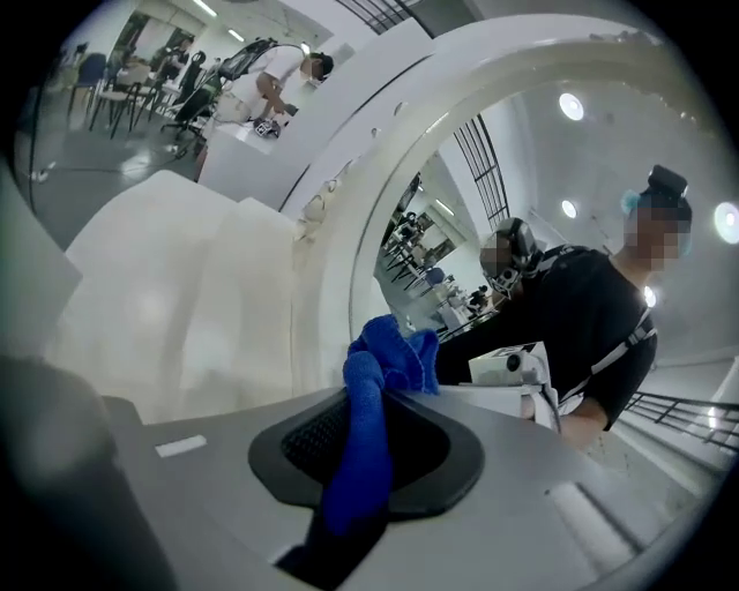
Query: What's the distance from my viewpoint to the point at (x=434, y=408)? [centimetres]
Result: 7.2
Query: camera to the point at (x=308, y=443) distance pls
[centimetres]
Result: 6.0
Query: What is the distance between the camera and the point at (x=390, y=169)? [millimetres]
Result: 190
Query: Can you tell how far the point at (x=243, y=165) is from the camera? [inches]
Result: 29.8
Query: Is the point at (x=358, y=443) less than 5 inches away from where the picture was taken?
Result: yes
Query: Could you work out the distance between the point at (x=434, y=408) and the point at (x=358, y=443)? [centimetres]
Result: 4.6
